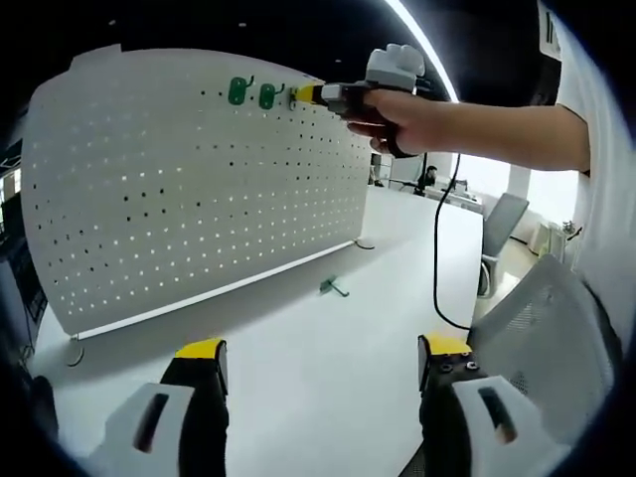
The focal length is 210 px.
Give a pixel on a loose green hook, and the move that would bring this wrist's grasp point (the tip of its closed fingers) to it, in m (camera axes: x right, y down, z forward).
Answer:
[331, 286], offset (0.022, 0.029, 0.248)

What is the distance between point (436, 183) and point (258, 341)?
14.177 ft

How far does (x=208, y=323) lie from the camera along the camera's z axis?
255mm

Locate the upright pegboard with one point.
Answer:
(179, 199)

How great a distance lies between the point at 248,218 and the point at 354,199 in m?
0.289

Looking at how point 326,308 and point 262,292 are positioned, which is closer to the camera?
point 326,308

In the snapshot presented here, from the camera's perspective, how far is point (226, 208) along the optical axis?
28.6 centimetres

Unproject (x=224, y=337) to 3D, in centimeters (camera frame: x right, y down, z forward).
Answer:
(-12.8, 12.6, 23.8)

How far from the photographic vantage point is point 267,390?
0.587 ft

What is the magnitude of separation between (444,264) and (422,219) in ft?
1.697

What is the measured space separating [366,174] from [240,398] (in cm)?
53.4

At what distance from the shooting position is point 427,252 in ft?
1.849

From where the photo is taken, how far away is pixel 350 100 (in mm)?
229

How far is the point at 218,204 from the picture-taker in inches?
10.77

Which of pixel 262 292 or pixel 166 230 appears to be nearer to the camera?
pixel 166 230

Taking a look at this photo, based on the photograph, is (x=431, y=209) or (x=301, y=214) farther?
(x=431, y=209)

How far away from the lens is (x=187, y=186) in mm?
230

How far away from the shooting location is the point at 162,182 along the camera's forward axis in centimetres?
20.2

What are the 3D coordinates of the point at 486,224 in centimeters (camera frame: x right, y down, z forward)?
(108.3, -12.0, 105.9)
